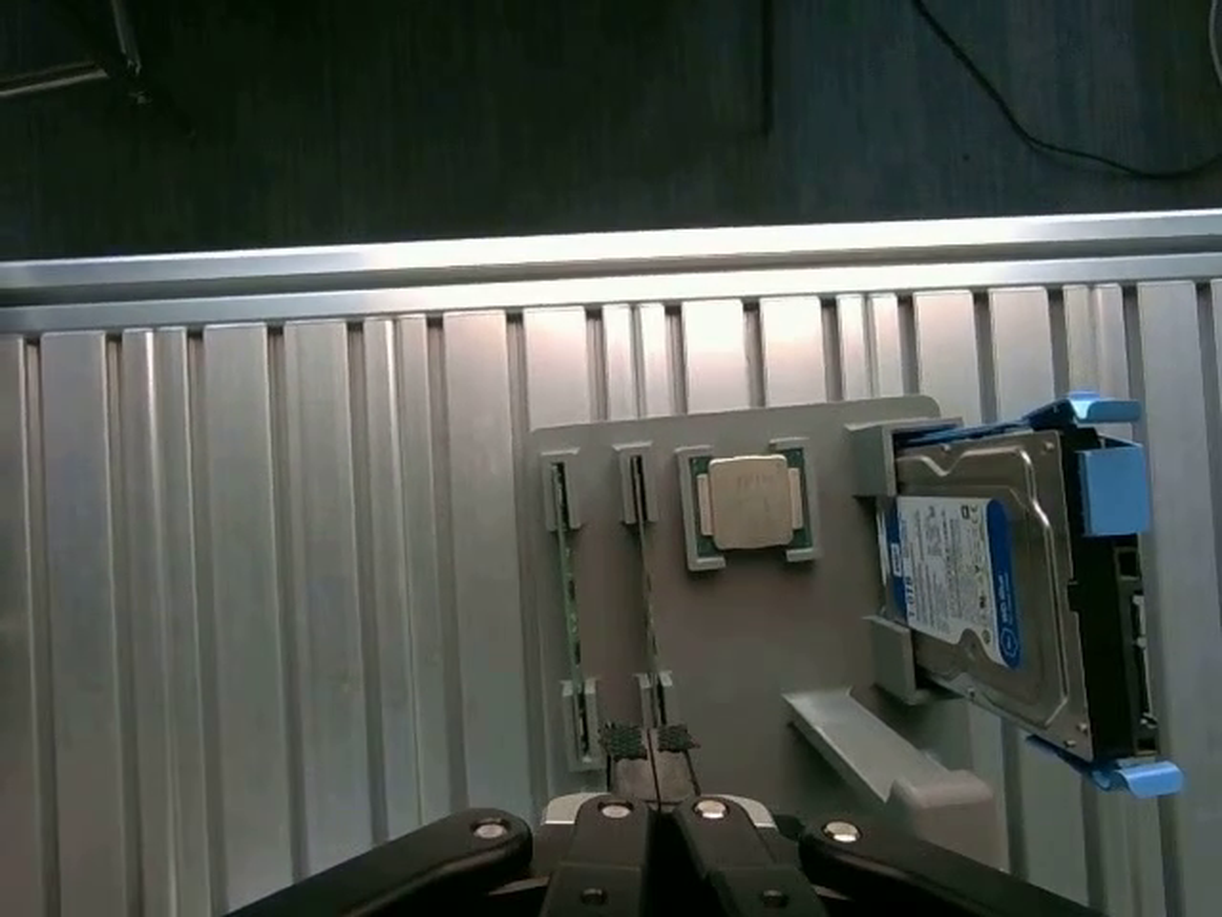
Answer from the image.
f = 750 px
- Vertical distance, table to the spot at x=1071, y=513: 156 millimetres
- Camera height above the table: 376 millimetres
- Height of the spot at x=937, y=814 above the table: 145 millimetres
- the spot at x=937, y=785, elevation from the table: 140 millimetres
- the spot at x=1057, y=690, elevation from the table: 144 millimetres
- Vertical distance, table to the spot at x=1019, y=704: 121 millimetres
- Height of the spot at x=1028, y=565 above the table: 137 millimetres
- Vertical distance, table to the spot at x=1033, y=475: 143 millimetres
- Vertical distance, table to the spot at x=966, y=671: 88 millimetres
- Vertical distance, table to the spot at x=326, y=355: 0 millimetres
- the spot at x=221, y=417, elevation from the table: 0 millimetres
